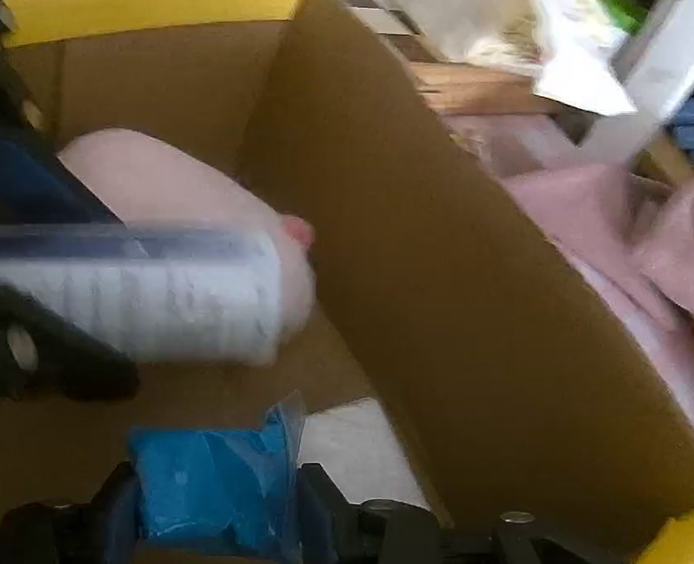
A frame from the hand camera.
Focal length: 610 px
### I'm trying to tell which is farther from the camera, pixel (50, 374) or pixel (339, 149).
pixel (339, 149)

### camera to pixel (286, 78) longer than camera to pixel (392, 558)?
yes

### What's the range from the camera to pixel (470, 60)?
36.1 centimetres

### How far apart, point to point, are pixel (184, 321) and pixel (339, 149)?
12.1 centimetres

